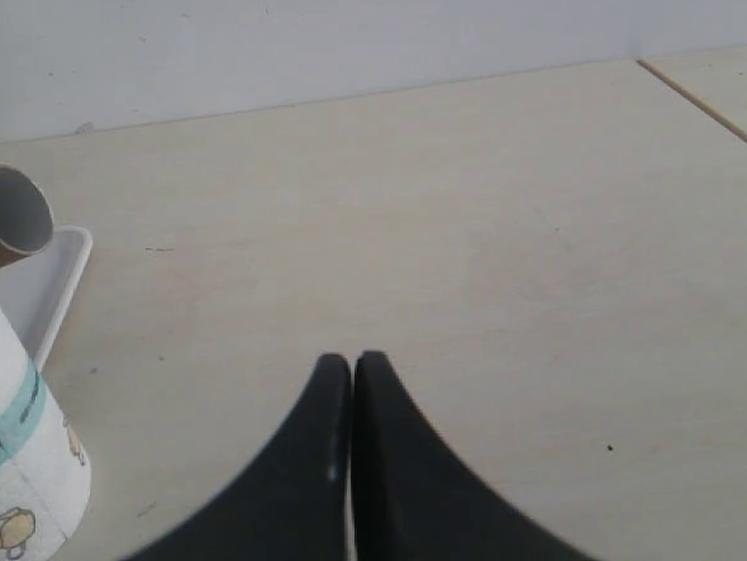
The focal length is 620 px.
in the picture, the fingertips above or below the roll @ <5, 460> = above
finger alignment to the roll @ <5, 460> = 14.1 cm left, 10.4 cm down
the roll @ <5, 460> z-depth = 25.6 cm
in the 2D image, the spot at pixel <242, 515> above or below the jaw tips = below
